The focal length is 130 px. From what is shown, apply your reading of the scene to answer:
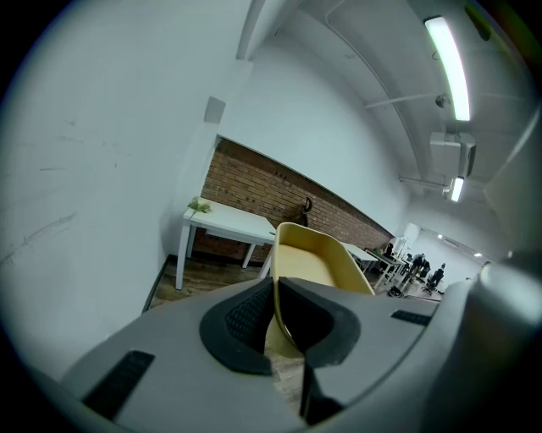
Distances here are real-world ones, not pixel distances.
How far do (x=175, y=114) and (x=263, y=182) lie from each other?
110.0 cm

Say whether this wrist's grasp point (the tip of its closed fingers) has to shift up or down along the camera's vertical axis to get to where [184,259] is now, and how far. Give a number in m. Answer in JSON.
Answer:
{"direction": "down", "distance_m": 0.288}

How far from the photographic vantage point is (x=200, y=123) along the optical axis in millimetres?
875

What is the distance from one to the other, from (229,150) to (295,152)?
2.407 feet

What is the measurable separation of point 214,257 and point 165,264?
611mm

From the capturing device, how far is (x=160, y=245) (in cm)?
86.2

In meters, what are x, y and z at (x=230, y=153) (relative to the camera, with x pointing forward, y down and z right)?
(1.251, -0.671, -0.446)

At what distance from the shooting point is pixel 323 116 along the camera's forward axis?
4.252 ft

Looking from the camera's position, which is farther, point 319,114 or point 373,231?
point 373,231

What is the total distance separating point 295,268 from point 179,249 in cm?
100.6

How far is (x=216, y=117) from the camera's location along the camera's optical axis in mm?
893

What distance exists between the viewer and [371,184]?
200.4 cm

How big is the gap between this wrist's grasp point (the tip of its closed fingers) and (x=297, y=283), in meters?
0.020

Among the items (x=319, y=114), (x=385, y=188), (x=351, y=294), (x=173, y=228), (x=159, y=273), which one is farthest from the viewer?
(x=385, y=188)

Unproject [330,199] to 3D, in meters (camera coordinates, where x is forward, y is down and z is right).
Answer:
(1.914, -0.270, 0.920)

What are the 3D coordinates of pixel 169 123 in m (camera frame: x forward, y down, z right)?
(0.454, -0.465, -0.516)

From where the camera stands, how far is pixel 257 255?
177.3 cm

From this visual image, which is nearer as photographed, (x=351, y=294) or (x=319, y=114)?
(x=351, y=294)

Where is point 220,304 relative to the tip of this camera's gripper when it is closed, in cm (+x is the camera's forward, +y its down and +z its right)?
(-4.9, -0.3, -3.7)

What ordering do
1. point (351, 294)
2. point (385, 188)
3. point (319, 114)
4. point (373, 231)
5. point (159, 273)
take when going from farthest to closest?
point (373, 231), point (385, 188), point (319, 114), point (159, 273), point (351, 294)

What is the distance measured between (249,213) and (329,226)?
4.639 ft

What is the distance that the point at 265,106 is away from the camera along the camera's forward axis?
1055 mm

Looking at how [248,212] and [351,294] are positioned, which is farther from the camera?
[248,212]

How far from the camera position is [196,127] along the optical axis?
0.832m

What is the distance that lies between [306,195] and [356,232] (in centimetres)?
169.6

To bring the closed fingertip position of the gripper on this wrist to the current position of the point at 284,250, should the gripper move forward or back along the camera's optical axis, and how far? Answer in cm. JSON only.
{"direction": "forward", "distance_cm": 7.5}

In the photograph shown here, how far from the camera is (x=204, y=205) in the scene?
3.024 feet
